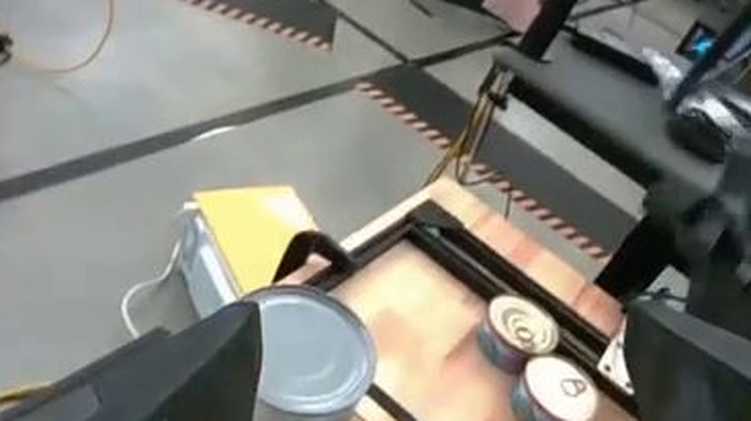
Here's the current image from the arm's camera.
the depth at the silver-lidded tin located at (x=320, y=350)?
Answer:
About 0.358 m
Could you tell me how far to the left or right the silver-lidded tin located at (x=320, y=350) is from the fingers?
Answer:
Left by 0.047 m
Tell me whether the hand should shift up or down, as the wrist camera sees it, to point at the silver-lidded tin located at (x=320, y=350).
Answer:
Down
